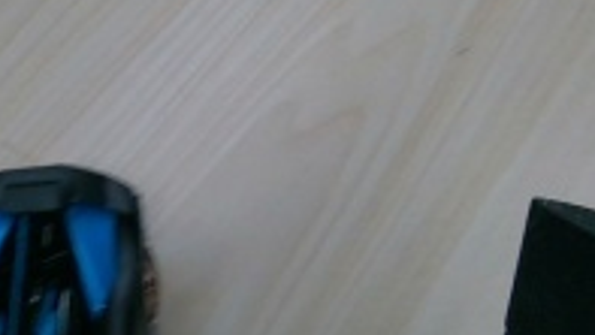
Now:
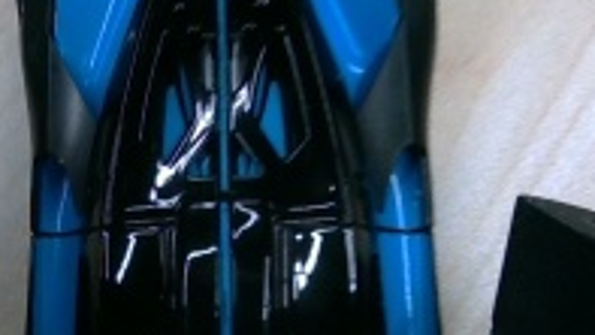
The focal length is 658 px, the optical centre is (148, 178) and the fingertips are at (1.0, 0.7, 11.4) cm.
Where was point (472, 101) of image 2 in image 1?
[206, 318]
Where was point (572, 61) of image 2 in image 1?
[268, 289]
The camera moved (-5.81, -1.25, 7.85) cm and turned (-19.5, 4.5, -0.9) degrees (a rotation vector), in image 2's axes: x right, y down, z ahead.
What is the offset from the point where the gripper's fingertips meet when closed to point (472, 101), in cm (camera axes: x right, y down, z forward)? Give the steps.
Same point in image 1: (206, 318)
Lens distortion: small
With the camera's turn undone = (206, 318) rotated by (19.5, -4.5, 0.9) degrees = (153, 92)
Disparity in x = 153 − 472 = -319 px
Pixels from centre = 153 − 148 = 5 px
Depth = (focal length × move right − pixels from centre × move ahead) ÷ disparity = (658 × (-5.81) − 5 × 7.85) ÷ (-319) = (-3822.98 − 39.25) ÷ (-319) = -3862.23 ÷ (-319) = 12.1 cm
Right of the camera = (x − centre x) × depth ÷ focal length = (472 − 148) × 12.1 ÷ 658 = 6.0 cm
Down from the camera = (y − centre y) × depth ÷ focal length = (101 − 178) × 12.1 ÷ 658 = -1.4 cm
Offset = (right, down, depth) − fingertips = (6.0, -1.4, 12.1) − (1.0, 0.7, 11.4) = (5.0, -2.1, 0.7) cm
Is that point where the fingertips would close? no
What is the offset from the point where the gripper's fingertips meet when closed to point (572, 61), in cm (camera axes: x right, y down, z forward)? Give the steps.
Same point in image 1: (268, 289)
Lens distortion: small
With the camera's turn undone = (268, 289) rotated by (19.5, -4.5, 0.9) degrees = (215, 64)
Disparity in x = 215 − 572 = -357 px
Pixels from centre = 215 − 148 = 67 px
Depth = (focal length × move right − pixels from centre × move ahead) ÷ disparity = (658 × (-5.81) − 67 × 7.85) ÷ (-357) = (-3822.98 − 525.95) ÷ (-357) = -4348.93 ÷ (-357) = 12.2 cm
Right of the camera = (x − centre x) × depth ÷ focal length = (572 − 148) × 12.2 ÷ 658 = 7.9 cm
Down from the camera = (y − centre y) × depth ÷ focal length = (61 − 178) × 12.2 ÷ 658 = -2.2 cm
Offset = (right, down, depth) − fingertips = (7.9, -2.2, 12.2) − (1.0, 0.7, 11.4) = (6.9, -2.9, 0.8) cm
Is that point where the fingertips would close? no
